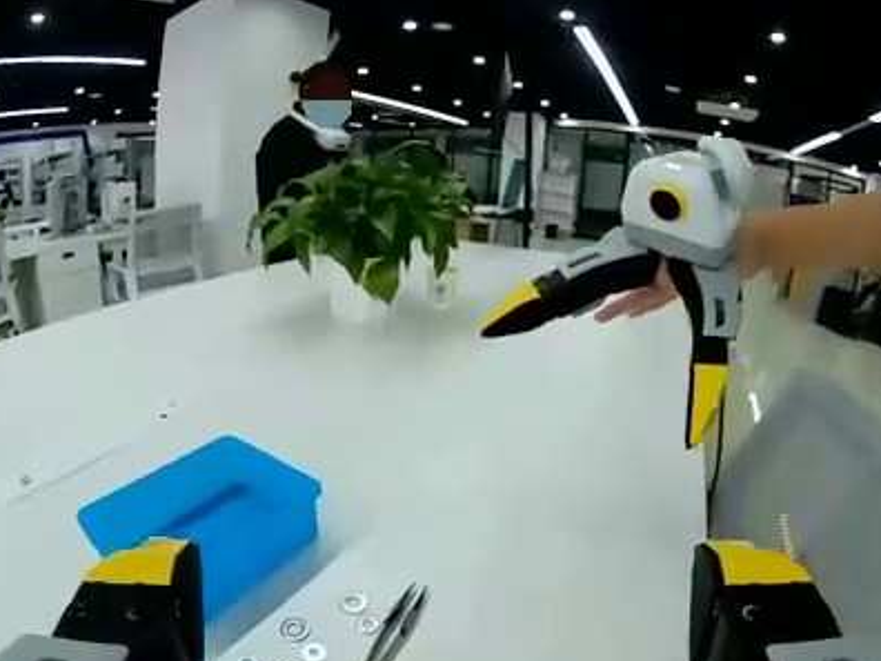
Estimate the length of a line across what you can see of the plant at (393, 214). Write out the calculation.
Actual size ≈ 32.9 cm
Opposite edges: (300, 262), (463, 180)
Size in pixels = √((463 − 300)² + (262 − 180)²) = 182 px
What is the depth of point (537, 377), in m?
0.679
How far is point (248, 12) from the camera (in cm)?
253.5
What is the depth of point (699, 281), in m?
0.268
